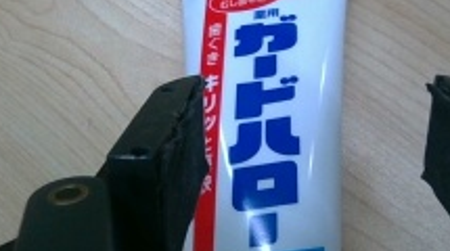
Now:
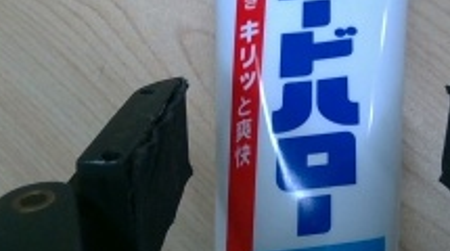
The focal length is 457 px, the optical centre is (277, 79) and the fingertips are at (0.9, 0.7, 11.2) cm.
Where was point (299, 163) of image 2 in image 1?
[251, 188]
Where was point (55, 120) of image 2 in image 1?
[49, 167]
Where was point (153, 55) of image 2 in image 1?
[134, 107]
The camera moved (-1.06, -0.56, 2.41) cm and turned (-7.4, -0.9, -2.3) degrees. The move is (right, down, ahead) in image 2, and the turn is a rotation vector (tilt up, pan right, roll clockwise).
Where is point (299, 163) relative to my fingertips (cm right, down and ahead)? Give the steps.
Match in image 1: (251, 188)
Lens distortion: small
With the camera's turn undone = (251, 188) rotated by (7.4, 0.9, 2.3) degrees = (256, 126)
Shift in x = 256 - 299 = -43 px
Pixels from centre = 256 - 277 = -21 px
Depth = (focal length × move right - pixels from centre × move ahead) / shift = (457 × (-1.06) - (-21) × 2.41) / (-43) = (-484.42 - (-50.61)) / (-43) = -433.81 / (-43) = 10.1 cm
Right of the camera = (x - centre x) × depth / focal length = (299 - 277) × 10.1 / 457 = 0.5 cm
Down from the camera = (y - centre y) × depth / focal length = (163 - 79) × 10.1 / 457 = 1.9 cm
From the fingertips = (right, down, depth) - fingertips = (0.5, 1.9, 10.1) - (0.9, 0.7, 11.2) = (-0.4, 1.2, -1.1) cm
Would the fingertips close on that exact spot? yes
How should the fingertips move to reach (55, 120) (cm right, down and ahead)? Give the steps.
Match in image 1: (49, 167)
Lens distortion: small
With the camera's turn undone = (49, 167) rotated by (7.4, 0.9, 2.3) degrees = (59, 98)
Shift in y = 98 - 120 = -22 px
Pixels from centre = 98 - 79 = 19 px
Depth = (focal length × move down - pixels from centre × move ahead) / shift = (457 × (-0.56) - 19 × 2.41) / (-22) = (-255.92 - 45.79) / (-22) = -301.71 / (-22) = 13.7 cm
Right of the camera = (x - centre x) × depth / focal length = (55 - 277) × 13.7 / 457 = -6.7 cm
Down from the camera = (y - centre y) × depth / focal length = (120 - 79) × 13.7 / 457 = 1.2 cm
From the fingertips = (right, down, depth) - fingertips = (-6.7, 1.2, 13.7) - (0.9, 0.7, 11.2) = (-7.6, 0.5, 2.5) cm
Would the fingertips close on that exact spot? no
